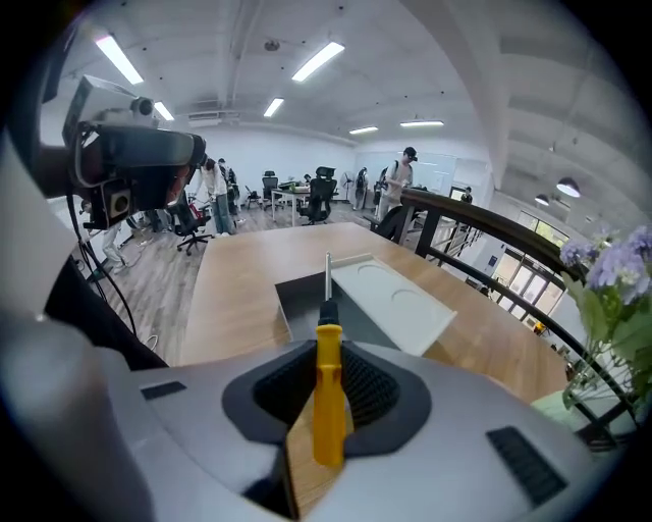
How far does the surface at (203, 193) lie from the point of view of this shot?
3.19m
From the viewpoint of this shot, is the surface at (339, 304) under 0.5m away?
yep
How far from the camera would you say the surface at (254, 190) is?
4.25m
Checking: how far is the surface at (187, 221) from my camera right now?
1.71m
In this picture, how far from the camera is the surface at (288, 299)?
0.32m
